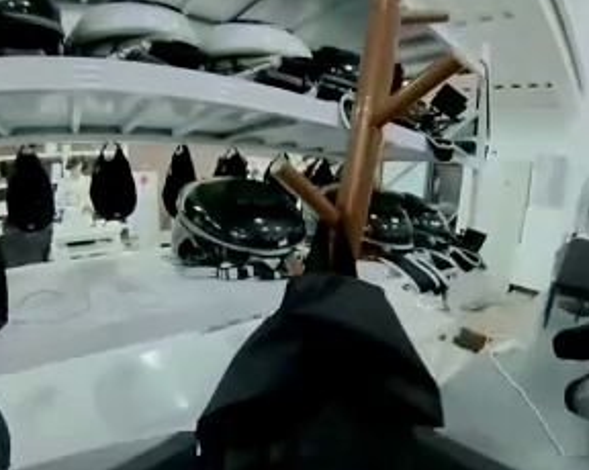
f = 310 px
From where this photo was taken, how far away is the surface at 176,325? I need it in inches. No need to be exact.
~22 inches.
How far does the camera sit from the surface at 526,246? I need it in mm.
~3690 millimeters.
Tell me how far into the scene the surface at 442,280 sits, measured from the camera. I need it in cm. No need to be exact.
~102 centimeters.
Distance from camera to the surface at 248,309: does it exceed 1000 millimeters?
No.
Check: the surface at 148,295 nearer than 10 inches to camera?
No.
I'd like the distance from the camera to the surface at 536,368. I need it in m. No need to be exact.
~1.65 meters.
